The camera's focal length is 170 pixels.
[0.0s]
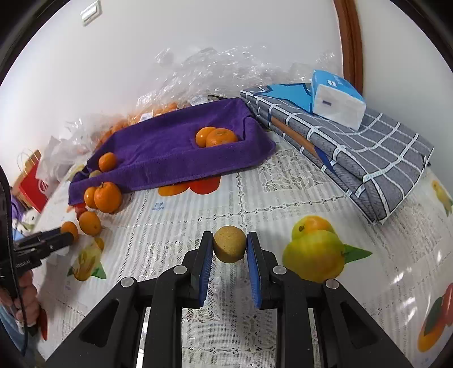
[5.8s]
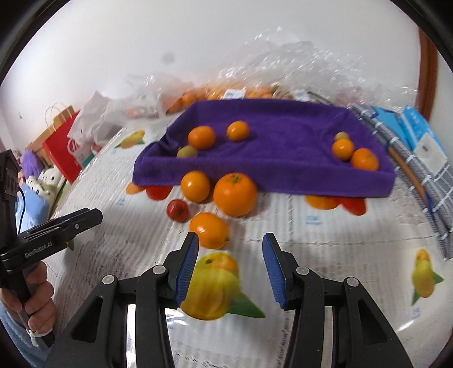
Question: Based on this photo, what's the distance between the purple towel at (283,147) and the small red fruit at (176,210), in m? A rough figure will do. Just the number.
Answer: 0.17

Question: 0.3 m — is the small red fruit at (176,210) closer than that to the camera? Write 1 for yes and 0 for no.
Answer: 1

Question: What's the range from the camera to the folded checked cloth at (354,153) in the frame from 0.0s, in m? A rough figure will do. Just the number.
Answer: 0.15

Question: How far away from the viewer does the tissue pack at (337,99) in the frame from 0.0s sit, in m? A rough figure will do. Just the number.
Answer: 0.20

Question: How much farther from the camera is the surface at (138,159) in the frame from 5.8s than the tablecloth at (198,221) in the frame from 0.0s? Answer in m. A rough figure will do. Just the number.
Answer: 0.05

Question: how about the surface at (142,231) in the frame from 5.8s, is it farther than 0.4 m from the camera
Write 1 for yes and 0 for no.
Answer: 0

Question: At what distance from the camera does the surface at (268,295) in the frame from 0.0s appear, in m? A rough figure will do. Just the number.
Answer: 0.06

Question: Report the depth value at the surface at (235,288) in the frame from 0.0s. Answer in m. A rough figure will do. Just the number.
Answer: 0.11

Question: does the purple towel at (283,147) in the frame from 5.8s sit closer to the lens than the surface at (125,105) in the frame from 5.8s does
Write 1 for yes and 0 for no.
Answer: 1

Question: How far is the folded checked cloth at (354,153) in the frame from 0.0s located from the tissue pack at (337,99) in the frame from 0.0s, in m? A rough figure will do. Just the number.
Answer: 0.12

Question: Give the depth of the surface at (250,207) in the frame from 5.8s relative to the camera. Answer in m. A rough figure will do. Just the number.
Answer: 0.17

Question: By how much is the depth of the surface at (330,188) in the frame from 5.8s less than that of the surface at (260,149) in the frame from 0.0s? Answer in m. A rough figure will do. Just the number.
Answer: 0.03

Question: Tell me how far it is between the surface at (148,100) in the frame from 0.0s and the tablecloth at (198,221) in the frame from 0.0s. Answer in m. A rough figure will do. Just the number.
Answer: 0.46

